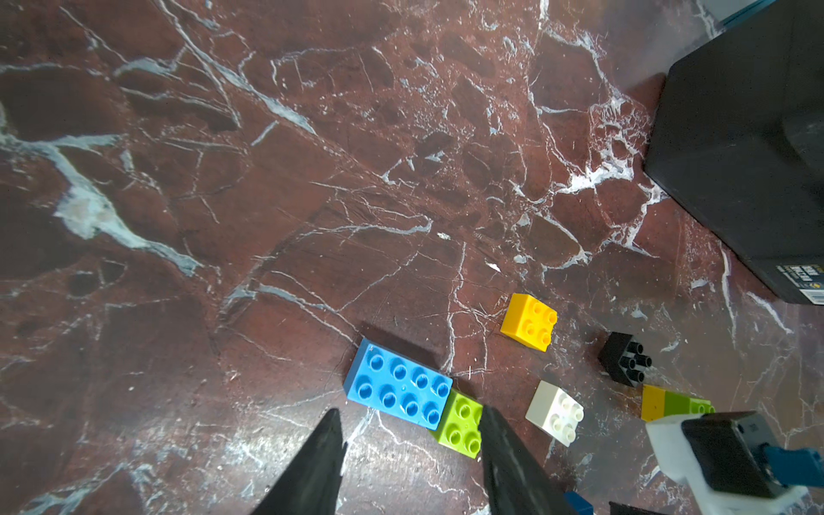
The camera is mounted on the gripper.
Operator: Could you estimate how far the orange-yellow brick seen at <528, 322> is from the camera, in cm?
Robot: I'd say 21.7 cm.
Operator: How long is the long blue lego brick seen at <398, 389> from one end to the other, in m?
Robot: 0.066 m.
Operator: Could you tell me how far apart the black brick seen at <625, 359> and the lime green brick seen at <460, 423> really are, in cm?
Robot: I'd say 17.0 cm.
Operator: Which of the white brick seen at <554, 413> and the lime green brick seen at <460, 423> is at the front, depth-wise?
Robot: The lime green brick is closer to the camera.
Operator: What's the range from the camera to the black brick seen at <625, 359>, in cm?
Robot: Roughly 25.4 cm from the viewpoint.
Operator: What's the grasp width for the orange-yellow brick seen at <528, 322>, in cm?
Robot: Just about 3.7 cm.
